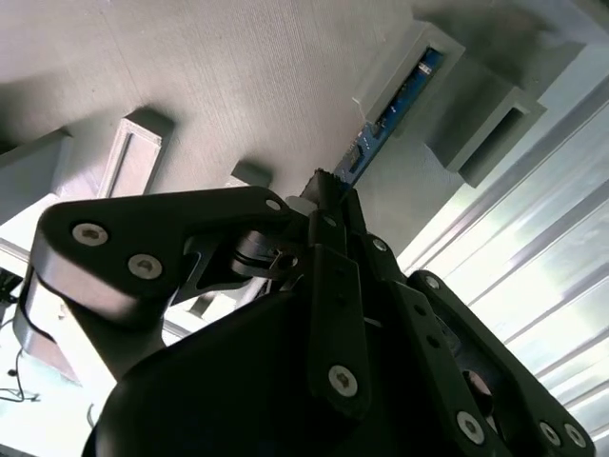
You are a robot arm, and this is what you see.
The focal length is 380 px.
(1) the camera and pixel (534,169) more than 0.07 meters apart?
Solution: Yes
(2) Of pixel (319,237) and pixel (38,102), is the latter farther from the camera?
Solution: Yes
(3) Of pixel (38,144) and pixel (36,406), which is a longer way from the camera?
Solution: Pixel (36,406)
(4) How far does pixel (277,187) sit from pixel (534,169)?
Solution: 0.115 meters
